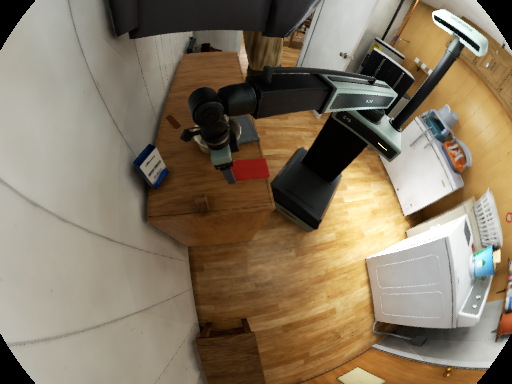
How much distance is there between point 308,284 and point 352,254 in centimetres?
51.2

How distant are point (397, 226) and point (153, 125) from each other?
7.908ft

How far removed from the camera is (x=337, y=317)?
110.6cm

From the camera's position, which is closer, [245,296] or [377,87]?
[377,87]

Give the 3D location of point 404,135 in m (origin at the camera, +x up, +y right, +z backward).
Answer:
(0.674, 1.770, -1.497)

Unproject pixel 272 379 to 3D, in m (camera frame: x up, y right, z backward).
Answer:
(-1.481, 0.130, -0.817)

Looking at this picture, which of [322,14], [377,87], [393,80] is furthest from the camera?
[322,14]

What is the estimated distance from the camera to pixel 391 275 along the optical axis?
1.011 metres

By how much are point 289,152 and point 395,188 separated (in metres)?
1.480

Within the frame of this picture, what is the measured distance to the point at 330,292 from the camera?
1.200 meters

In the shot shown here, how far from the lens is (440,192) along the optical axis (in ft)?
3.625

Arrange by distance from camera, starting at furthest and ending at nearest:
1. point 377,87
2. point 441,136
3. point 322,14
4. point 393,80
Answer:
point 322,14, point 441,136, point 393,80, point 377,87

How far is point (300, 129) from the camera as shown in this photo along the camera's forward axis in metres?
1.913

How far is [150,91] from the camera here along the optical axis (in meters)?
0.591

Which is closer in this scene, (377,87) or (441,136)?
(377,87)

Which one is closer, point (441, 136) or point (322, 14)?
point (441, 136)

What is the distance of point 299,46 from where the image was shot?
138.87 inches

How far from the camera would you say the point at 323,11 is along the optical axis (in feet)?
4.038

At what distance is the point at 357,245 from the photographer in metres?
1.408

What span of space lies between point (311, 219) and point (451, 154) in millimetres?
1797

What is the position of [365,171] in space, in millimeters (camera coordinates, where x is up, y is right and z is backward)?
(245, 1307, -1815)

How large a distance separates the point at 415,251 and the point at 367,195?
93.8 centimetres

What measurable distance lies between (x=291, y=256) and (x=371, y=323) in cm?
112.6
